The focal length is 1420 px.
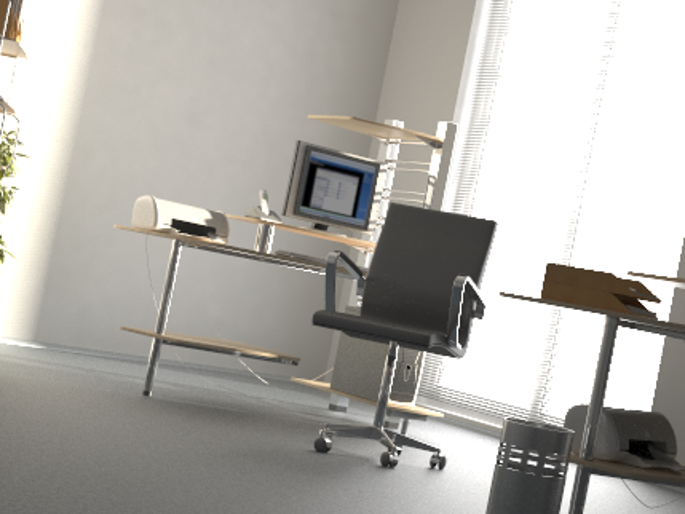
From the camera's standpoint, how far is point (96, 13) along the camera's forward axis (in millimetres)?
8034

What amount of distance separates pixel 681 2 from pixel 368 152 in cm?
258

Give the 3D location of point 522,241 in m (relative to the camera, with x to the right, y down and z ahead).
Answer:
(1.01, -0.09, 7.87)

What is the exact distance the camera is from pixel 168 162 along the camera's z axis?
27.4ft

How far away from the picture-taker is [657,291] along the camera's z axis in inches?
275

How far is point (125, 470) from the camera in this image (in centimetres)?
425

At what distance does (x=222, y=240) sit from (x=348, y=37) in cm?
259

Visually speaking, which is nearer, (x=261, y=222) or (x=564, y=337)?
(x=261, y=222)

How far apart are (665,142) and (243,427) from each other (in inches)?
106

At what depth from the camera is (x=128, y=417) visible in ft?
18.2

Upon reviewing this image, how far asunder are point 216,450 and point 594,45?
3.84 metres

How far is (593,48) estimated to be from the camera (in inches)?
309

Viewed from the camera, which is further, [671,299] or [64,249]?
[64,249]

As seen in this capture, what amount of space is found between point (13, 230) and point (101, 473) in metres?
4.00

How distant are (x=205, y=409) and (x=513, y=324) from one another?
2.14m

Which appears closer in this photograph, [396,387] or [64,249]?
[396,387]

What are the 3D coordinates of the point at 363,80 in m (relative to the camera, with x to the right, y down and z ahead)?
(0.14, -1.12, 9.05)

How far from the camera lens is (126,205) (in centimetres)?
824

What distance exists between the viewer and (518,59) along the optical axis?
27.4 ft

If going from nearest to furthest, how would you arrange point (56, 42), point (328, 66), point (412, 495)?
1. point (412, 495)
2. point (56, 42)
3. point (328, 66)

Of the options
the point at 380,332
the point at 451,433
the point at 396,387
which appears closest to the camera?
the point at 380,332

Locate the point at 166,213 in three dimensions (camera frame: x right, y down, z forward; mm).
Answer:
(-796, -201, 6594)

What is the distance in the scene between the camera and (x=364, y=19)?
9015mm
